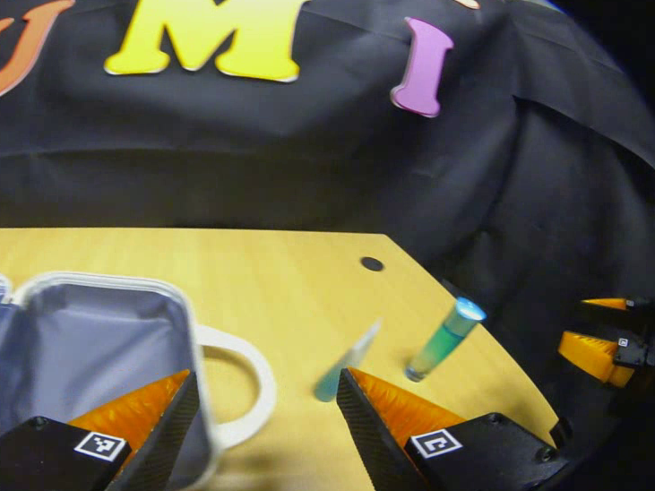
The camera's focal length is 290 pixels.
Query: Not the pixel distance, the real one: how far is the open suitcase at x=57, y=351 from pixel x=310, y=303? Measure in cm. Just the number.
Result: 34.7
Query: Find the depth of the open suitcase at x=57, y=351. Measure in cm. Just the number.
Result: 17.4
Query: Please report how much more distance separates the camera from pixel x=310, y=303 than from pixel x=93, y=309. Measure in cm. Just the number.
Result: 16.6
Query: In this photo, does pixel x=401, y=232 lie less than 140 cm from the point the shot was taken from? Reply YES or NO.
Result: YES
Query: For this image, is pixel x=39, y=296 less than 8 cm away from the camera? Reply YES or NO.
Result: NO
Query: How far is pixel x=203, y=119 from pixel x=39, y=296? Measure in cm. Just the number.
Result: 41.6
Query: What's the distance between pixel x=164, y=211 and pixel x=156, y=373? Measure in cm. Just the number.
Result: 37.5
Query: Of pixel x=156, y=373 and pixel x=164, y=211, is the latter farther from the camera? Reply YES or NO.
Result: YES
